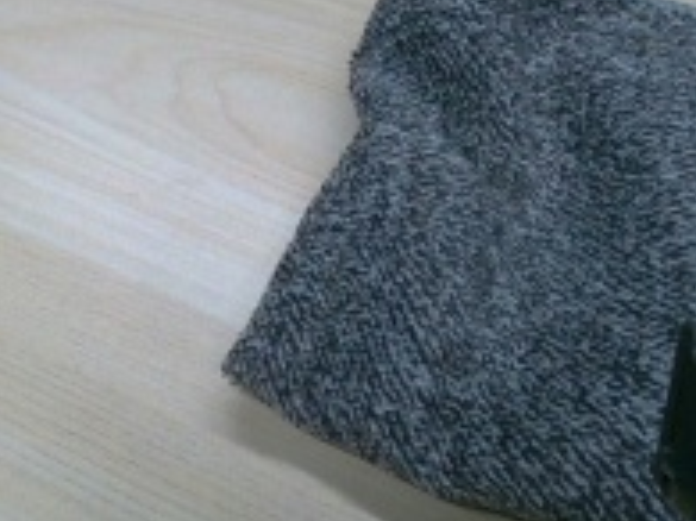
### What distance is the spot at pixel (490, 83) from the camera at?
about 18.5 centimetres

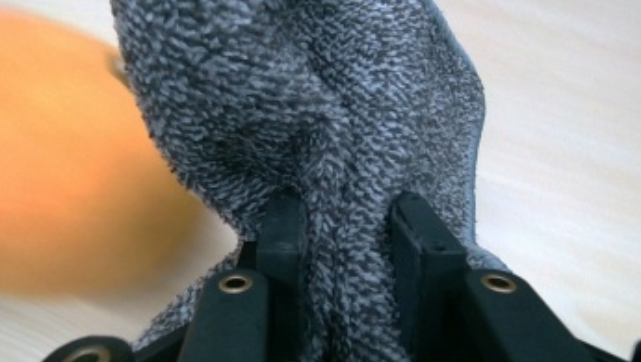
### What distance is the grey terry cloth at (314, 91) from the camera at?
about 8.6 centimetres

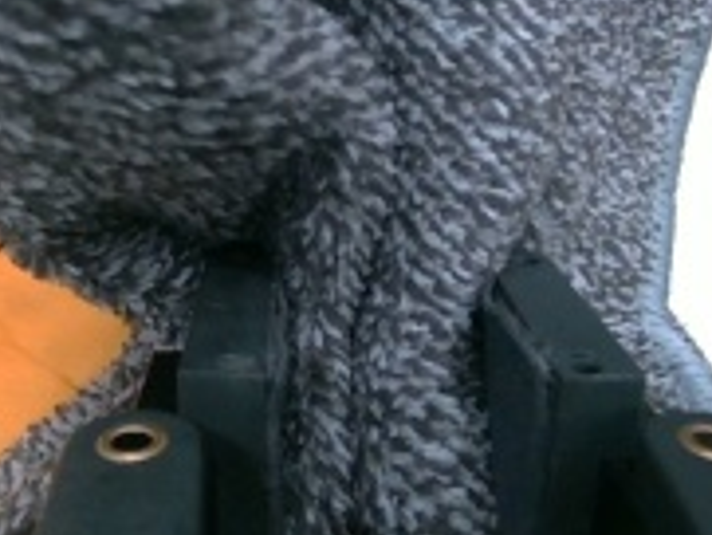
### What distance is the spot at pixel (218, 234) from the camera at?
about 9.2 centimetres

